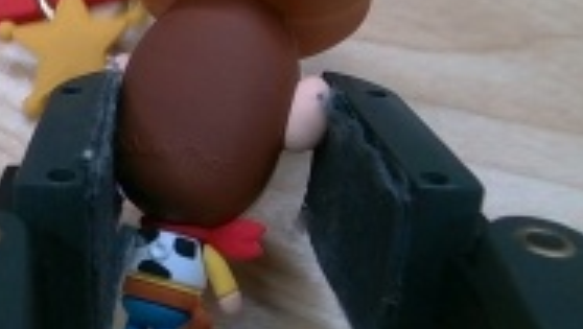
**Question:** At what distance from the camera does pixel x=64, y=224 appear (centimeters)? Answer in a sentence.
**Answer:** From where the picture was taken, pixel x=64, y=224 is about 7.3cm away.

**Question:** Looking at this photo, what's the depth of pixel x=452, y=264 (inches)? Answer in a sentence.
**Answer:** Pixel x=452, y=264 has a depth from the camera of 3.2in.

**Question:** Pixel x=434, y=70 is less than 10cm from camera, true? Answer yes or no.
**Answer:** no

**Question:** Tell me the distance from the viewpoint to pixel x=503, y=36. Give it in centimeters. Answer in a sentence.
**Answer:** Pixel x=503, y=36 lies at roughly 15.0cm from the camera.

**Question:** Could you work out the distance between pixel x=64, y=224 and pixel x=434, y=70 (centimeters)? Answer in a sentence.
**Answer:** In the real scene, pixel x=64, y=224 and pixel x=434, y=70 are separated by 9.2cm, point to point.

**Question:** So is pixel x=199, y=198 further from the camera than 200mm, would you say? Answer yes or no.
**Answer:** no

